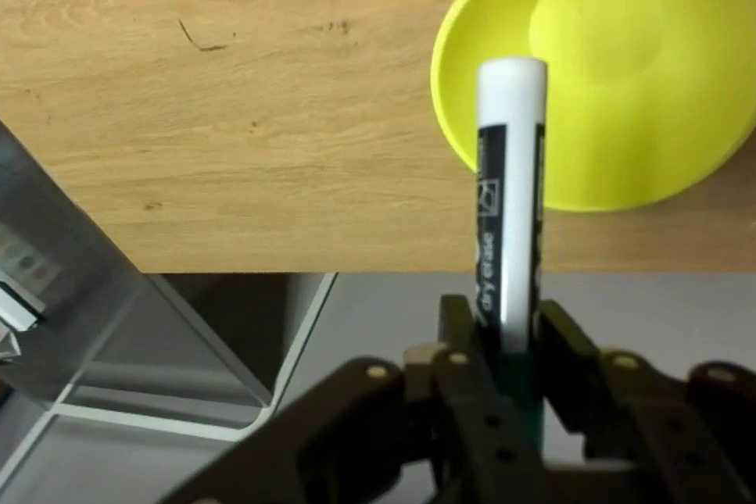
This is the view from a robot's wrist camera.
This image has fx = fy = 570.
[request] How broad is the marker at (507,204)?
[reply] 1.6 centimeters
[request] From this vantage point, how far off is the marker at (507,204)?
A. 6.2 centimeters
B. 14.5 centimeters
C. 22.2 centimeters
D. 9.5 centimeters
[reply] B
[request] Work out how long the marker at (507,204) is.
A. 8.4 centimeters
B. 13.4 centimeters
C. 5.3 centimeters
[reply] A
